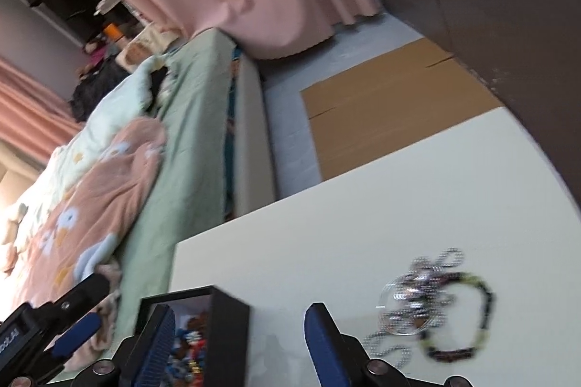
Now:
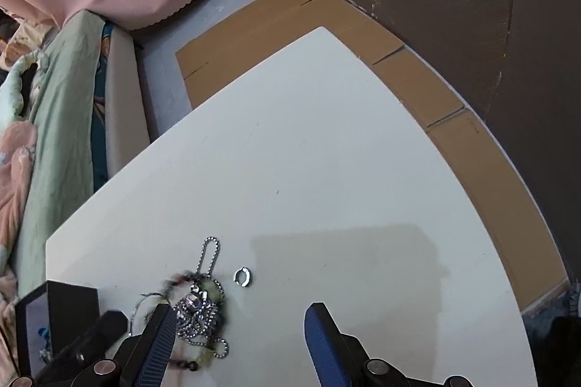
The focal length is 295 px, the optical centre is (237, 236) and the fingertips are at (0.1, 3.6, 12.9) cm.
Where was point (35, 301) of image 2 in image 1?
[172, 302]
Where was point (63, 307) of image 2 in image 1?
[222, 317]
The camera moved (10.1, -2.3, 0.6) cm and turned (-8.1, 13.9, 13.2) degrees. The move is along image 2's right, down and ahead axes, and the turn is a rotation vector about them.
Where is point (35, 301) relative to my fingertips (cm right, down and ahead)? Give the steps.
In image 1: (172, 302)
Lens distortion: too large to triangulate
Depth by eye ~ 26.3 cm
Right of the camera ~ -22.2 cm
Down from the camera ~ 7.2 cm
From the fingertips = (right, down, depth) - fingertips = (-22.2, 7.2, 26.3) - (0.1, 3.6, 12.9) = (-22.3, 3.6, 13.4) cm
Between the fingers? no
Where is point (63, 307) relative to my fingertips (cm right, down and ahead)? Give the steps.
In image 1: (222, 317)
Lens distortion: too large to triangulate
Depth by eye ~ 23.0 cm
Right of the camera ~ -15.9 cm
Down from the camera ~ 6.5 cm
From the fingertips = (right, down, depth) - fingertips = (-15.9, 6.5, 23.0) - (0.1, 3.6, 12.9) = (-16.0, 2.9, 10.1) cm
Between the fingers? no
